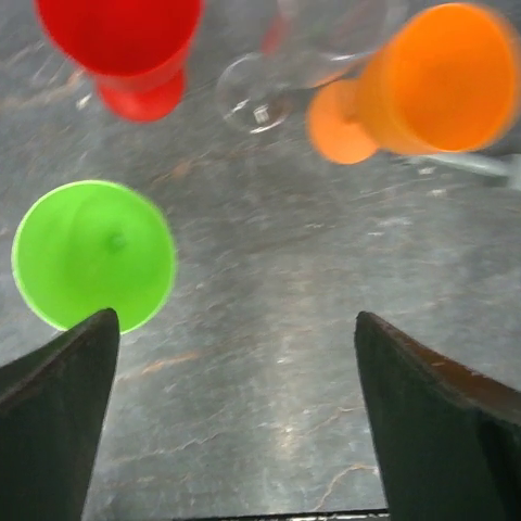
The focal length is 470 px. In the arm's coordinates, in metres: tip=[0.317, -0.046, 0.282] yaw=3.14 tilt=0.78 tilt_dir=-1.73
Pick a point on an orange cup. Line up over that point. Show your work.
Orange cup: at (434, 100)
Spot straight below the gripper: (195, 248)
Gap right in the picture ≈ 0.164 m
Gap up in the picture ≈ 0.110 m
Picture right, in the arm's axes = (cos(yaw), sin(yaw)) = (cos(3.14), sin(3.14)) = (-1.000, 0.002)
Picture up, in the arm's axes = (-sin(yaw), cos(yaw)) = (-0.002, -1.000)
Move = gap right × picture right + gap up × picture up = 0.164 × (-1.000, 0.002) + 0.110 × (-0.002, -1.000) = (-0.164, -0.110) m
Goal = tip + move = (0.317, -0.046) + (-0.164, -0.110) = (0.153, -0.156) m
Length of the move = √((-0.164)² + (-0.110)²) = 0.197 m
Lined up before the move (within 0.02 m)? 0.197 ≥ 0.02, so no
